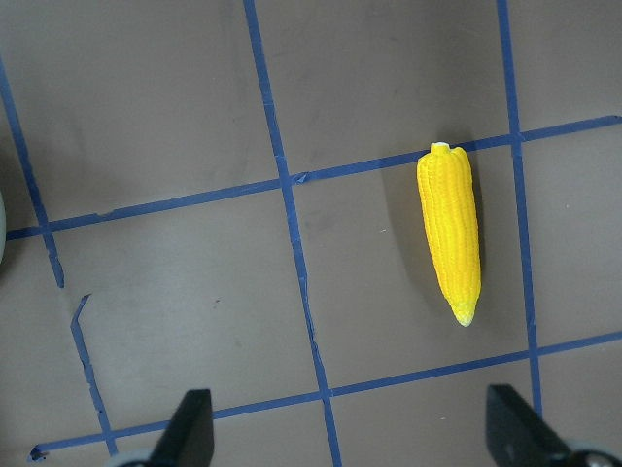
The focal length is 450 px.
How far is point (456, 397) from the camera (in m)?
0.520
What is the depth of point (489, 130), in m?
0.458
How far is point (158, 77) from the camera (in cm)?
43.2
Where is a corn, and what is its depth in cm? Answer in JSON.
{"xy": [443, 170], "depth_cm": 41.9}
